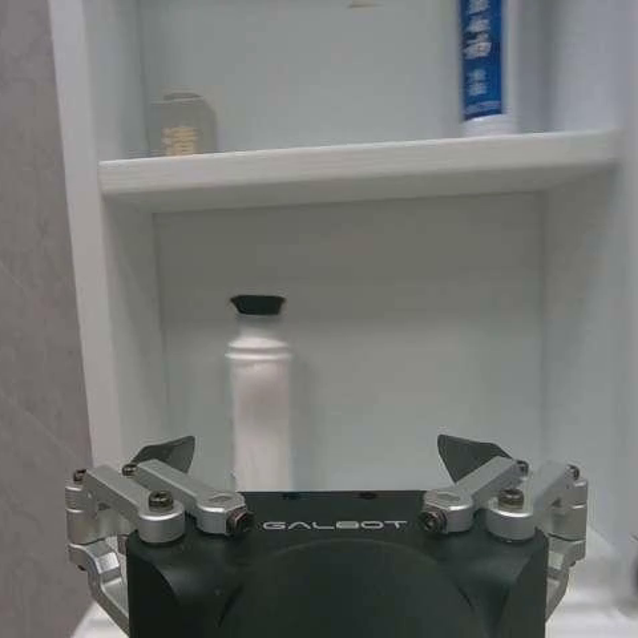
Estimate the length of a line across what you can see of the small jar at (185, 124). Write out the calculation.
Real size ≈ 4.0 cm
Opposite edges: (149, 124), (215, 124)
Size in pixels = 215 - 149 = 66 px
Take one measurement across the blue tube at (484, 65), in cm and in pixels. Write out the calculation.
Real size ≈ 2.5 cm
Opposite edges: (462, 67), (504, 65)
Size in pixels = √((504 - 462)² + (67 - 65)²) = 42 px
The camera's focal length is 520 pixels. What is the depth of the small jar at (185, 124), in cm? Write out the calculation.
Depth = focal length · real size / size in pixels = 520 · 4.0 / 66 = 31.5 cm
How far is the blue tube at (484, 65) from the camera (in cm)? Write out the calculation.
Depth = focal length · real size / size in pixels = 520 · 2.5 / 42 = 31.0 cm
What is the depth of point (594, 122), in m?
0.284
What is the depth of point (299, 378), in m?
0.377
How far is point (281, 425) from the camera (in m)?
0.308
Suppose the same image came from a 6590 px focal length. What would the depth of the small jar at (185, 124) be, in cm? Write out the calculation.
Depth = focal length · real size / size in pixels = 6590 · 4.0 / 66 = 399.4 cm
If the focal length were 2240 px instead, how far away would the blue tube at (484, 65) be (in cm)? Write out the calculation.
Depth = focal length · real size / size in pixels = 2240 · 2.5 / 42 = 133.3 cm
